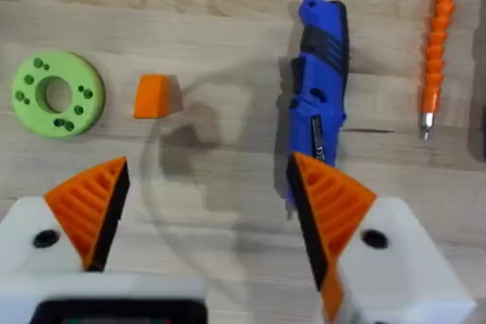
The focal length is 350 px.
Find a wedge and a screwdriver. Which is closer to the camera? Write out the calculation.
Wedge: pixel (152, 96), depth ≈ 29.3 cm
Screwdriver: pixel (319, 81), depth ≈ 32.5 cm
Compare the depths: 29.3 < 32.5
Closer to the camera: wedge
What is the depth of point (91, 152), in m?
0.38
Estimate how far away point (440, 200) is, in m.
0.37
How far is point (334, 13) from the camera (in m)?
0.32
